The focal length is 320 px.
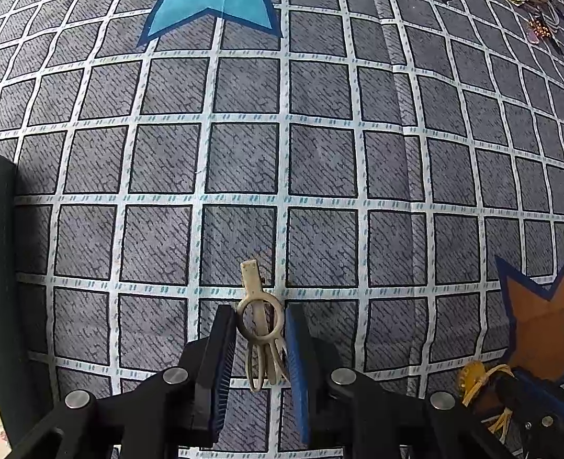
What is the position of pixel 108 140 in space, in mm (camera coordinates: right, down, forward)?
(-91, -47, 148)

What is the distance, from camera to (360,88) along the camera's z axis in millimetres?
168

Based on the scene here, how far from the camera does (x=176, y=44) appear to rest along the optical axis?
0.16 metres

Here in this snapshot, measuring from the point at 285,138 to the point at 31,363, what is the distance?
7.29 inches

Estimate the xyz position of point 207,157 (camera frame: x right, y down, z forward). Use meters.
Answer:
(-0.036, -0.035, 0.152)

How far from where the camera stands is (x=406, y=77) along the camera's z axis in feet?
0.56

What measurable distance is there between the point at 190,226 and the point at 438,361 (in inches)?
5.75

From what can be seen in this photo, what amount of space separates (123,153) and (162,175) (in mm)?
26

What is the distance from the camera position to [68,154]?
145 mm

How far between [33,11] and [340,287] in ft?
1.00

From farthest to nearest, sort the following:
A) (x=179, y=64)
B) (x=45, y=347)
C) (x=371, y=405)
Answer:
1. (x=179, y=64)
2. (x=45, y=347)
3. (x=371, y=405)

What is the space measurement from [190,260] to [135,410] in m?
0.09

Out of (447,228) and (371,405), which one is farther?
(447,228)

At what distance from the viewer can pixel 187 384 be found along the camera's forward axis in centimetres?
7.5

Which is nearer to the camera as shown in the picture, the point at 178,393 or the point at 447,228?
the point at 178,393

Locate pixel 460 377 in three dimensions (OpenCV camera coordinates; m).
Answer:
(0.103, 0.083, 0.149)

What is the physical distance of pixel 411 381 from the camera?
0.481ft

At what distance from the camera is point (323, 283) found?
14.9cm

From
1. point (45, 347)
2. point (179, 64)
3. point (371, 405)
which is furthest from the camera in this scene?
point (179, 64)

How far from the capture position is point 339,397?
75 millimetres

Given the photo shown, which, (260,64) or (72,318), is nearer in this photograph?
(72,318)

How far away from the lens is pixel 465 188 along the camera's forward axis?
166 mm

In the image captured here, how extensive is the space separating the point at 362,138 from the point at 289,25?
0.09m
